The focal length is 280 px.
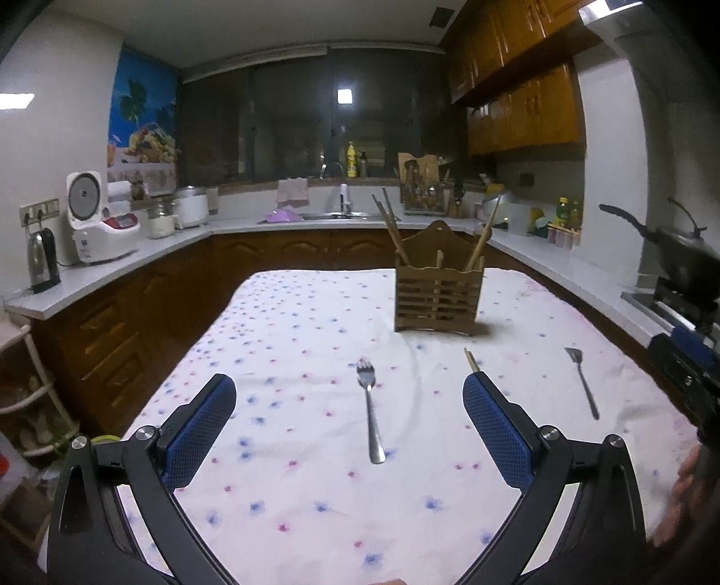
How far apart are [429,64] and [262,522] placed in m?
2.59

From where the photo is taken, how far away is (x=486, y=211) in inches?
54.31

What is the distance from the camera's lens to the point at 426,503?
0.18 m

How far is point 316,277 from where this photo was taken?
726 mm

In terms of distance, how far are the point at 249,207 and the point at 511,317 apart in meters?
1.92

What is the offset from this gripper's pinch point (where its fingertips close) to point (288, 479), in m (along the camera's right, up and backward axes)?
(-0.053, -0.133, -0.078)

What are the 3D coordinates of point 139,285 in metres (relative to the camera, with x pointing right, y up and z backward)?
(-0.825, 0.038, -0.884)

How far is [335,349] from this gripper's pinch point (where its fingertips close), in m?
0.29

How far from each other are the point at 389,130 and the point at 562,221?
1393mm

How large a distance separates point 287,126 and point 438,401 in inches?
86.31

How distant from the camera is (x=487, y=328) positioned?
0.46 m

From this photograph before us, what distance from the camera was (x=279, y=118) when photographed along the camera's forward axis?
1.83m

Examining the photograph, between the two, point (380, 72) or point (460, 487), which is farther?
point (380, 72)

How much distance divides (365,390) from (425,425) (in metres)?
0.09

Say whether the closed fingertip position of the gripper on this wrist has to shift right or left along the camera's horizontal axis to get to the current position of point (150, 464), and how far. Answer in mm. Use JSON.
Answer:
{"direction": "left", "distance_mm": 51}

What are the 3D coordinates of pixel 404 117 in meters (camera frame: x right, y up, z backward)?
(0.445, 1.361, -1.773)

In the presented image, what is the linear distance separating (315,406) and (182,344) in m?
1.18

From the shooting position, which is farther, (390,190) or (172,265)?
(390,190)

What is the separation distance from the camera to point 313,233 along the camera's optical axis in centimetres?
143.0

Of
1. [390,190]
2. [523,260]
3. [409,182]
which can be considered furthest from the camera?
[390,190]

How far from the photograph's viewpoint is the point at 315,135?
1.87 meters

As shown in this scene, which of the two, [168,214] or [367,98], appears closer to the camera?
[168,214]

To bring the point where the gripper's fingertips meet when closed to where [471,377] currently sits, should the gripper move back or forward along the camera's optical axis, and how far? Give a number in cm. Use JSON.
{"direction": "back", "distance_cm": 2.8}

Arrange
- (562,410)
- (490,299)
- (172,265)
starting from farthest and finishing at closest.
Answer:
1. (172,265)
2. (490,299)
3. (562,410)

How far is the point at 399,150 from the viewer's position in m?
1.86

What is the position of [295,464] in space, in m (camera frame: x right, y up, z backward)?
(-0.048, -0.160, -0.225)

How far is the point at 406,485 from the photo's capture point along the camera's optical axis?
7.94 inches
